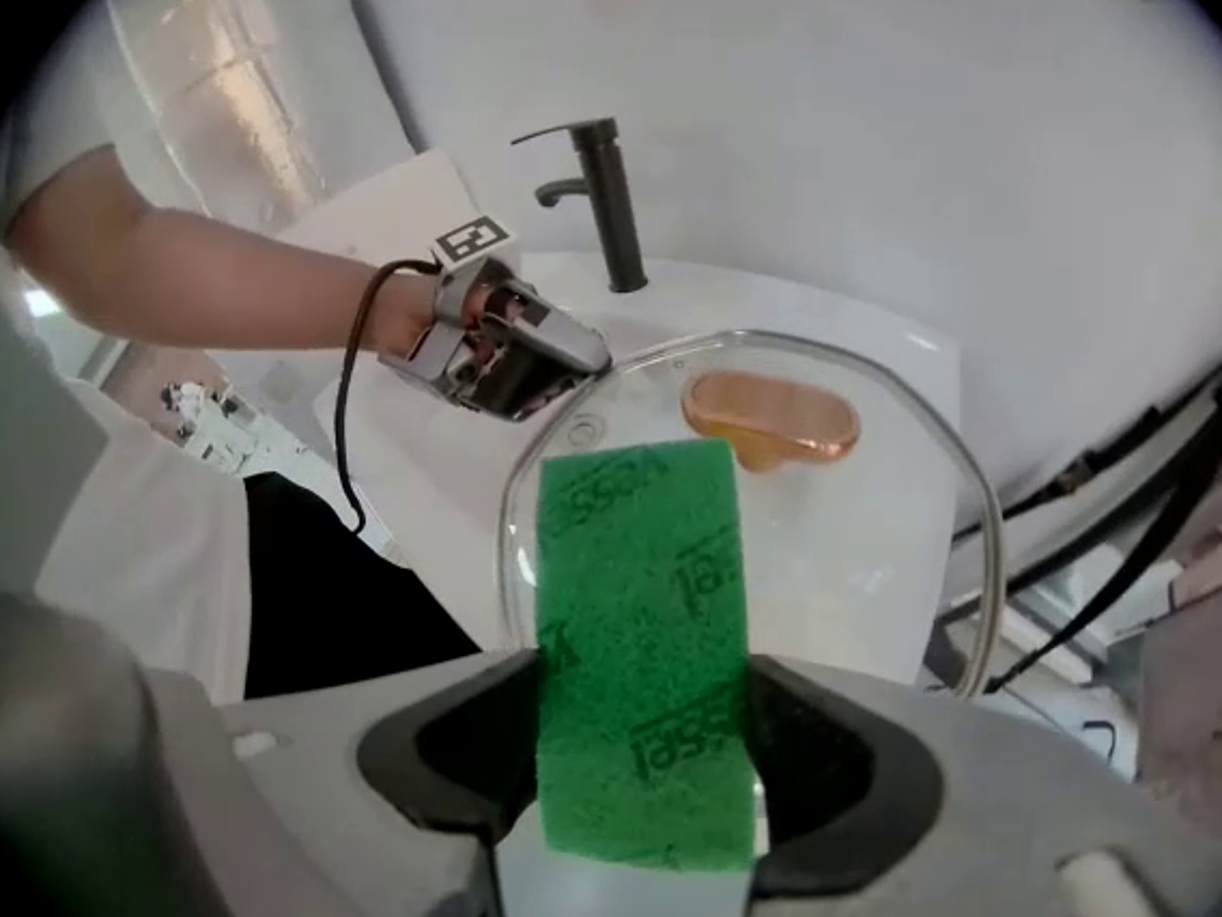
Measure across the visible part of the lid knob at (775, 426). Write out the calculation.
Real span: about 7.0 cm
Edges: (682, 411), (856, 440)
Span in the image = sqrt((856 - 682)^2 + (440 - 411)^2) = 176 px
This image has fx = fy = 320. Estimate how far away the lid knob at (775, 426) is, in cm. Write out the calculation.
Depth = focal length * real span / span in the image = 320 * 7.0 / 176 = 12.7 cm
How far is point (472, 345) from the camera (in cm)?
22.9
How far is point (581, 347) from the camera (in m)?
0.229
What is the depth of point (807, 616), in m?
0.159
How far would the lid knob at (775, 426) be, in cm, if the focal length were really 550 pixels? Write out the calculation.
Depth = focal length * real span / span in the image = 550 * 7.0 / 176 = 21.9 cm
